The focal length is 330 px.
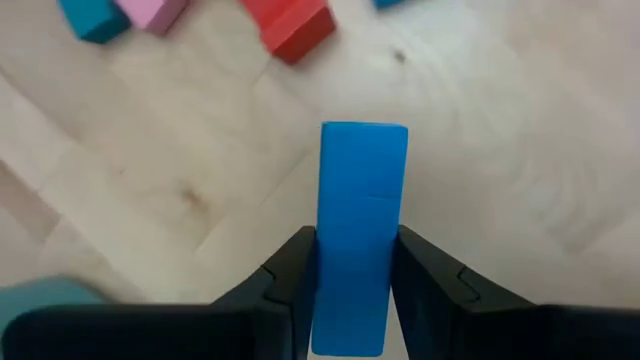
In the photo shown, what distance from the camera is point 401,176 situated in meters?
0.09

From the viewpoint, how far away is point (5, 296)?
0.554 feet

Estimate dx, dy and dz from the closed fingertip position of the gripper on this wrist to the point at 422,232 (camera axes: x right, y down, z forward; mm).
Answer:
(40, 7, 54)

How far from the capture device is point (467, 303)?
0.06m

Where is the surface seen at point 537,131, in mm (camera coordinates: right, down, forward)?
(98, -23, 146)

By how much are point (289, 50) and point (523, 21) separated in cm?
10.2

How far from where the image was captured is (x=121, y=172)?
0.19 m

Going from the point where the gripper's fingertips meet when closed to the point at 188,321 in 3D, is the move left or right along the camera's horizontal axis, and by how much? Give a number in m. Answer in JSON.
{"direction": "left", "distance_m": 0.025}

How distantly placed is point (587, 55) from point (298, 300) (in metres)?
0.16

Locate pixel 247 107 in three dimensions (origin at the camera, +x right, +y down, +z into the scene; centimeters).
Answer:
(-3.9, -3.8, 16.8)

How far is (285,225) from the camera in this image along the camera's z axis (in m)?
0.17

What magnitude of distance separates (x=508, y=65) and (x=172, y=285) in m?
0.21

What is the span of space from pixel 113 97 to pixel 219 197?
8.2 cm

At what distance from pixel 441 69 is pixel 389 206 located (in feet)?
0.29

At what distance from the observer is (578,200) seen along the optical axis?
0.484ft

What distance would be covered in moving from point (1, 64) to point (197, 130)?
128mm

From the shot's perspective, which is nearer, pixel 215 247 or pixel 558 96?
pixel 558 96

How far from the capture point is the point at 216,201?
0.18 m

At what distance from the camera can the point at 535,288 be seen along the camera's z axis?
0.518 feet

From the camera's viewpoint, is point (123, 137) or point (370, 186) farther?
point (123, 137)

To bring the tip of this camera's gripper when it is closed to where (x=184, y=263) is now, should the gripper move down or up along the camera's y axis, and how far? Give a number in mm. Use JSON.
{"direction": "down", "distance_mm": 30}

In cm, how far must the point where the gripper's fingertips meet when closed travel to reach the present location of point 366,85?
8.0

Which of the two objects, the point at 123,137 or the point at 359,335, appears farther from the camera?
the point at 123,137

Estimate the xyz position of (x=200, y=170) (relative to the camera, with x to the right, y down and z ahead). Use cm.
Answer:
(-6.7, -0.6, 17.9)

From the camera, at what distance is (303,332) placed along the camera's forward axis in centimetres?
7.2

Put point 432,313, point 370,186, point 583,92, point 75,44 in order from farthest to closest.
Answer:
point 75,44, point 583,92, point 370,186, point 432,313

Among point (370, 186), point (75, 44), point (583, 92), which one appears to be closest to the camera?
point (370, 186)
